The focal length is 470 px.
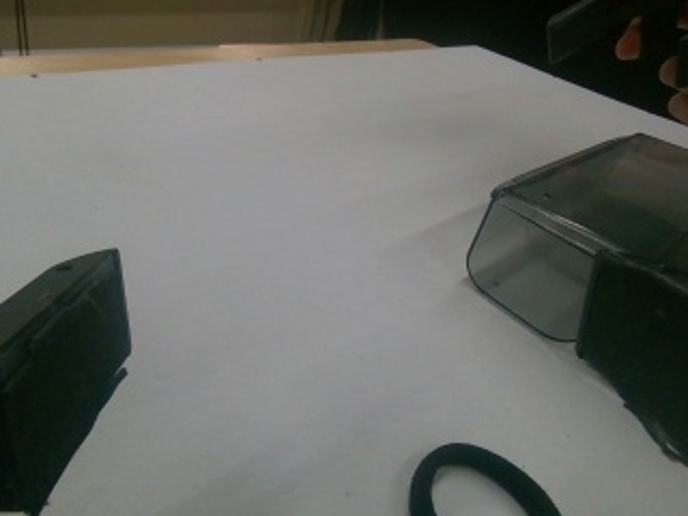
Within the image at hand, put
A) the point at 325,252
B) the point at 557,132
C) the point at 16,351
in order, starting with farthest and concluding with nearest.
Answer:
the point at 557,132
the point at 325,252
the point at 16,351

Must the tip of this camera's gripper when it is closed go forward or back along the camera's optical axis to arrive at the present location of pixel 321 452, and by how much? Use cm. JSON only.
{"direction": "forward", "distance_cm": 2.8}

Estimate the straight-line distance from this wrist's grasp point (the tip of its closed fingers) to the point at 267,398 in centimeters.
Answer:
6.0

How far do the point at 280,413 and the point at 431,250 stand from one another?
0.419 ft

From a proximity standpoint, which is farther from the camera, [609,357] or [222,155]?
[222,155]

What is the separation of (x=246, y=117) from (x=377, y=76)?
20.9 cm

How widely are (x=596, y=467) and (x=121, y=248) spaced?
0.20 metres

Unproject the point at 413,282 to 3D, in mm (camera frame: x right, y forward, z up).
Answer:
(32, 220, -11)

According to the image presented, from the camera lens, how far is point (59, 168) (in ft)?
0.75

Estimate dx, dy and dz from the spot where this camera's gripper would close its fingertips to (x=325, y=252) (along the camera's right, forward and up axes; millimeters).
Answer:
(-9, 109, 9)

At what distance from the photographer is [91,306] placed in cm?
7.5

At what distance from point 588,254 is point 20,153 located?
0.27m

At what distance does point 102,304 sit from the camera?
7.9 cm

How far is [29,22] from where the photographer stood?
1144mm

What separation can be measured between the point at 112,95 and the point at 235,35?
1.38m

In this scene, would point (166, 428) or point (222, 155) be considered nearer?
point (166, 428)

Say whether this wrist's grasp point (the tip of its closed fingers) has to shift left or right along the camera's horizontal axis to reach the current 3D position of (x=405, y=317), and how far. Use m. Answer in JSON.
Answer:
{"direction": "right", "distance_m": 0.025}

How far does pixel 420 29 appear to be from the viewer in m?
1.37

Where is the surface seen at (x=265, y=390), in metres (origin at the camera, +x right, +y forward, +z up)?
(-0.026, 0.153, -0.044)

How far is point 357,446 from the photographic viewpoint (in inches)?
5.74

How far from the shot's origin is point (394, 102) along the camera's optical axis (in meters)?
0.43

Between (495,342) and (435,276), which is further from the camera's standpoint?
(435,276)

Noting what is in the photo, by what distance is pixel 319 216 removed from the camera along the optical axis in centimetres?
24.6

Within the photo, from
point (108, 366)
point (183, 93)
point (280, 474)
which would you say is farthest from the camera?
point (183, 93)

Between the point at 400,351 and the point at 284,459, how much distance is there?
2.58 inches

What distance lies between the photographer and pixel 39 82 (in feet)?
1.00

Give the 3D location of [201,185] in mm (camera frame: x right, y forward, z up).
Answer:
(-77, 245, 39)
